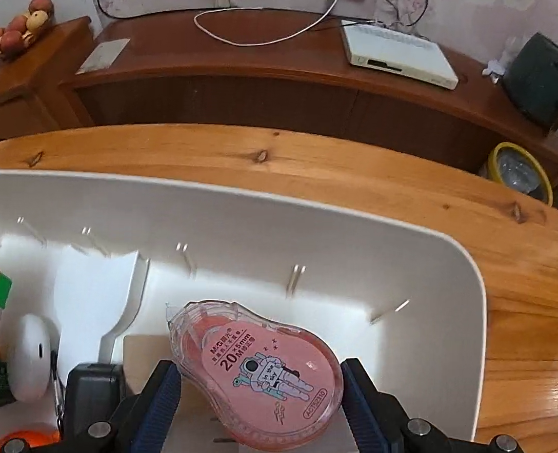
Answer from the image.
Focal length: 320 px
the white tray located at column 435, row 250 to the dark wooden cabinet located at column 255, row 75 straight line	76.7 centimetres
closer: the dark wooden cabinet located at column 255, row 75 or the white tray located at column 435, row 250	the white tray
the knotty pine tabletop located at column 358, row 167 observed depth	22.7 centimetres
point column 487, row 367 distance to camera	16.7 centimetres
